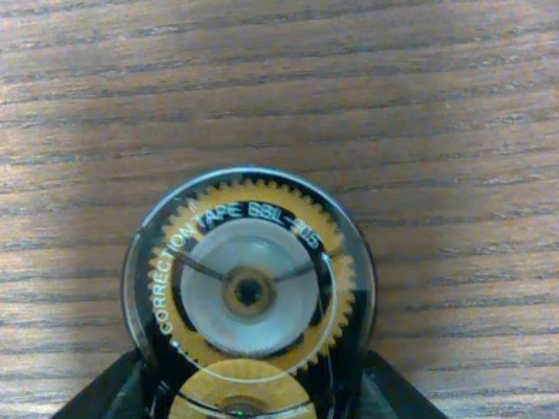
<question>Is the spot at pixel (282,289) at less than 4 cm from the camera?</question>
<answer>No</answer>
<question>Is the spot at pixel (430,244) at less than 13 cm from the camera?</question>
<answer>Yes</answer>
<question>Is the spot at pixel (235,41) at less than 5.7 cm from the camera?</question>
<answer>No</answer>
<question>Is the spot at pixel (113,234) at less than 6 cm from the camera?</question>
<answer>No</answer>
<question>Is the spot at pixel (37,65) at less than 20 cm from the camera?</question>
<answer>Yes</answer>
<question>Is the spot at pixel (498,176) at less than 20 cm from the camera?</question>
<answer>Yes</answer>
